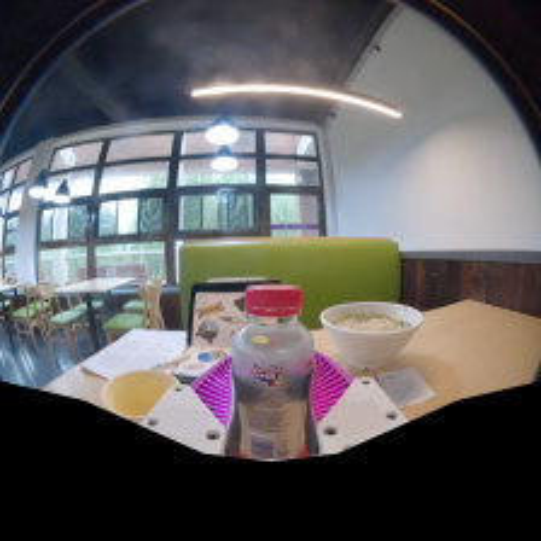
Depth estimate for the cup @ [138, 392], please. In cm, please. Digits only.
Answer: 17.5
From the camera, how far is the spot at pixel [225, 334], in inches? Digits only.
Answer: 19.4
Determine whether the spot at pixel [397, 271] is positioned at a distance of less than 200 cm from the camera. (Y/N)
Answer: Y
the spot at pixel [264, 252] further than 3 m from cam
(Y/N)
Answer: N
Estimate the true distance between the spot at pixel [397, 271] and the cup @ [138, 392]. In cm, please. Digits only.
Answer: 138.4
